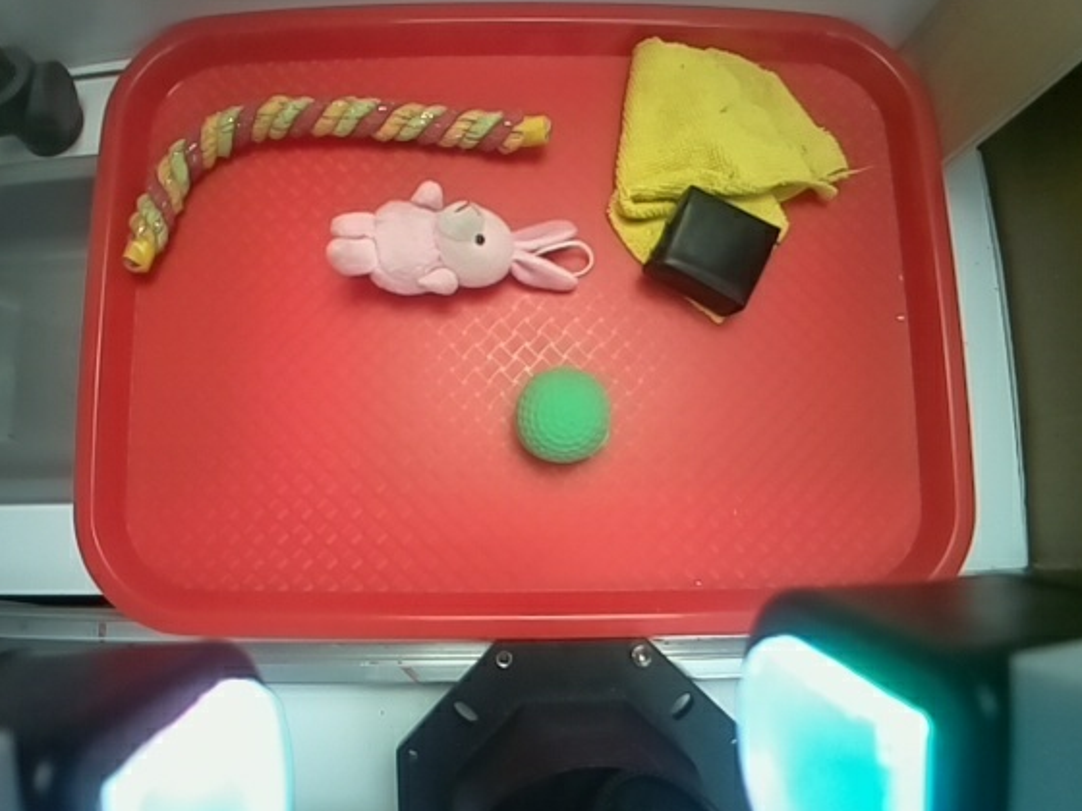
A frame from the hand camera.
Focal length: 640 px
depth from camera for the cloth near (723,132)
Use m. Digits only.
0.282

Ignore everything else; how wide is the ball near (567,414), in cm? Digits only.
3.9

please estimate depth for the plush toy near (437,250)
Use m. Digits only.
0.271

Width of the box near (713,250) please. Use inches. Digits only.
1.8

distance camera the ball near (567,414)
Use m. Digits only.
0.264

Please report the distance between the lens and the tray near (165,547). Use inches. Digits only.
11.2

